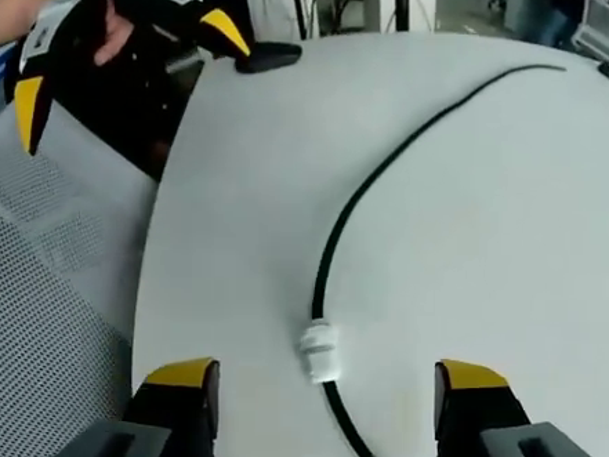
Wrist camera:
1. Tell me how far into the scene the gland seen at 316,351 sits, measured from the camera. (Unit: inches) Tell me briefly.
Looks like 5.5 inches.
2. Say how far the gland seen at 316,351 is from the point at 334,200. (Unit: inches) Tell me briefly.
Estimated: 4.4 inches.
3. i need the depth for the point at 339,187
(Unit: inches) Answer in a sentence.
The point at 339,187 sits about 8.6 inches away.
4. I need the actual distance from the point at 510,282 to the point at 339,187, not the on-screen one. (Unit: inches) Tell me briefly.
roughly 5.6 inches
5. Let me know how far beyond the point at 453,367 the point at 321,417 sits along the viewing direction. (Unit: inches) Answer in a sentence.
The point at 321,417 sits 1.7 inches further back.
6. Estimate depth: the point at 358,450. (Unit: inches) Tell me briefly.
4.5 inches, roughly.
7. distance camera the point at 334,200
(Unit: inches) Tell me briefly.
Maybe 8.4 inches.
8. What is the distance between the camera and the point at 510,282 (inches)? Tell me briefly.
About 6.0 inches.
